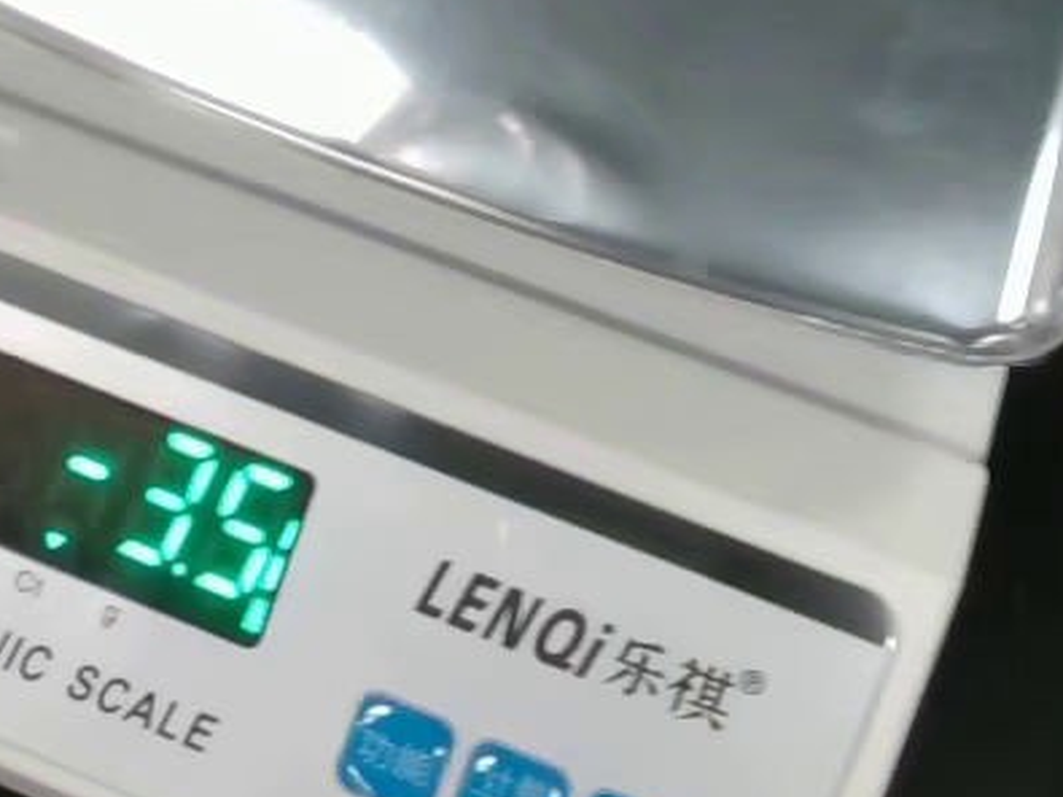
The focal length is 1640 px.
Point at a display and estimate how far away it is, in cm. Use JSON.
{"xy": [25, 459], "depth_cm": 23.0}
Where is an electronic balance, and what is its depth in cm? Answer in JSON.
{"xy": [181, 364], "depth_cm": 22.7}
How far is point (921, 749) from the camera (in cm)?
26.1
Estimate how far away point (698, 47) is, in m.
0.228
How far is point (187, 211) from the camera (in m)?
0.233
